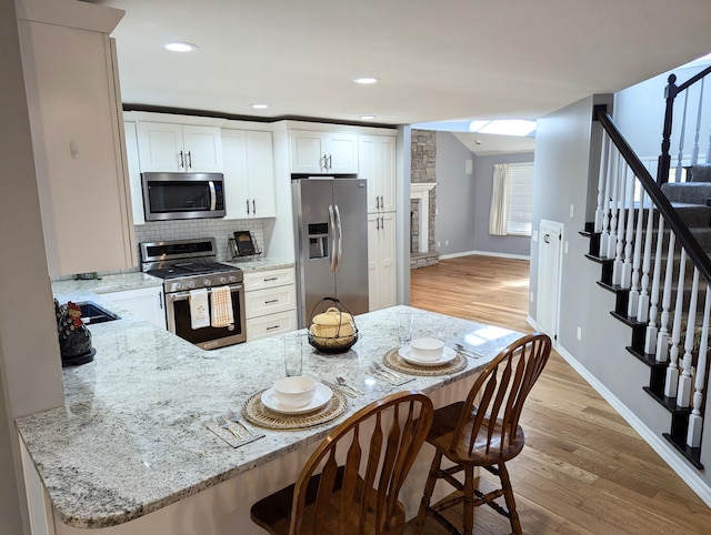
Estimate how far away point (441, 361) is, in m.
2.027
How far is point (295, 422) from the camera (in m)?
1.576
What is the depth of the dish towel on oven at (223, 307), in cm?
424.2
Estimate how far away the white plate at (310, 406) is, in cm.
163.6
